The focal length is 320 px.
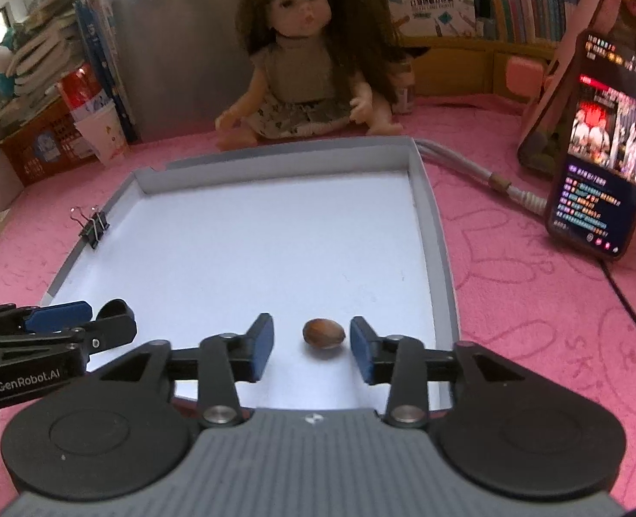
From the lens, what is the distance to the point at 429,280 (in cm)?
19.7

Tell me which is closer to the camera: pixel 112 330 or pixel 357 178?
pixel 112 330

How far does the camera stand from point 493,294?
0.614 ft

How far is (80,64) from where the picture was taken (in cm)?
31.3

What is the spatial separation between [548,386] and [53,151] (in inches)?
30.81

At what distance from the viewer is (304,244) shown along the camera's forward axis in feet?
0.790

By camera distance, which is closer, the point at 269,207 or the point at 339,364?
the point at 339,364

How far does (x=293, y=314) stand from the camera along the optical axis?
0.665ft

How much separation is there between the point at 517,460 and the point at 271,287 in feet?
0.631

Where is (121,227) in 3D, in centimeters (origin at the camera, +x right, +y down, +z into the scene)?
(-20.9, -3.1, 29.5)

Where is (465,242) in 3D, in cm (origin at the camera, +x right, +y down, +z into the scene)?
(10.8, -1.1, 21.9)

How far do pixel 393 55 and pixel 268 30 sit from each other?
0.480ft

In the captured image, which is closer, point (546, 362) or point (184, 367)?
point (184, 367)

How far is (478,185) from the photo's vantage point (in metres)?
0.257

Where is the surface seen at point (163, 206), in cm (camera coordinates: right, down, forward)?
(-16.3, -5.4, 31.0)

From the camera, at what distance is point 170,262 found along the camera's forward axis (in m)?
0.251

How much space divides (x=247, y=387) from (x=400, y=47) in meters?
0.382

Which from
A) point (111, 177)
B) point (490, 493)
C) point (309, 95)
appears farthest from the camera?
point (111, 177)

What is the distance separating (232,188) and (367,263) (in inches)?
6.51

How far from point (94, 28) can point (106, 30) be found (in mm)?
25

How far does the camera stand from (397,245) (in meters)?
0.227

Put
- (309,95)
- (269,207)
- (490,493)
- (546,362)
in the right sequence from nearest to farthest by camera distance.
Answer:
(490,493)
(546,362)
(269,207)
(309,95)

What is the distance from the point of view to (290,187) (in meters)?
0.291
